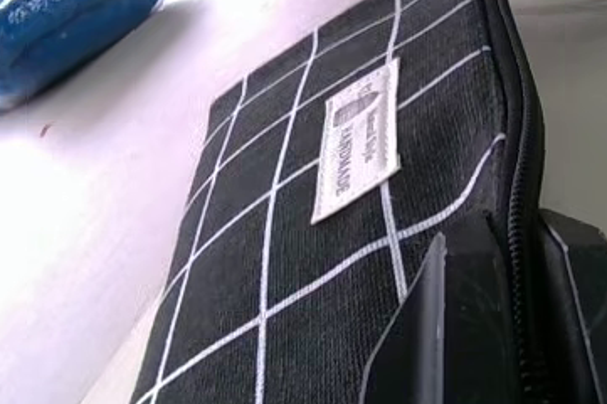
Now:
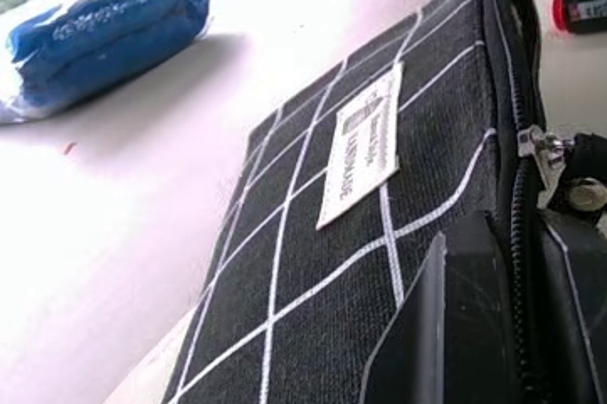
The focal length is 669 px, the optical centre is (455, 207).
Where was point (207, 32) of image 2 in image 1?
[164, 2]
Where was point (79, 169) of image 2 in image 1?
[56, 150]
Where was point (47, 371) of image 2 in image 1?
[70, 316]
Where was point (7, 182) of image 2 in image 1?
out of view
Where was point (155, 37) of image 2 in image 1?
[112, 13]
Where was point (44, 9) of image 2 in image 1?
out of view
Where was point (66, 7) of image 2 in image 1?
out of view
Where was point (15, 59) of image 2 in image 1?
out of view
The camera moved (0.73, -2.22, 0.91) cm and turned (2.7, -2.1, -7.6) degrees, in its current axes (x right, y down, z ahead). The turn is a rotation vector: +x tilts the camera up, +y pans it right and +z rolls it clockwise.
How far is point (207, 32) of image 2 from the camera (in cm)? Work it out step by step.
Same point in image 1: (164, 2)
Lens distortion: small
Without the rotation = (164, 2) rotated by (-2.7, 2.1, 7.6) degrees = (223, 5)
Parallax in y = 5 - 32 = -27 px
Pixels from centre = 5 - 207 = -202 px
Depth = (focal length * move down - pixels from centre * move ahead) / parallax = (669 * (-2.22) - (-202) * 0.91) / (-27) = (-1485.18 - (-183.82)) / (-27) = -1301.36 / (-27) = 48.2 cm
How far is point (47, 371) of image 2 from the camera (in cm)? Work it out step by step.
Same point in image 1: (70, 316)
Lens distortion: small
Without the rotation = (70, 316) rotated by (-2.7, 2.1, 7.6) degrees = (87, 296)
Parallax in y = 296 - 371 = -75 px
Pixels from centre = 296 - 207 = 89 px
Depth = (focal length * move down - pixels from centre * move ahead) / parallax = (669 * (-2.22) - 89 * 0.91) / (-75) = (-1485.18 - 80.99) / (-75) = -1566.17 / (-75) = 20.9 cm
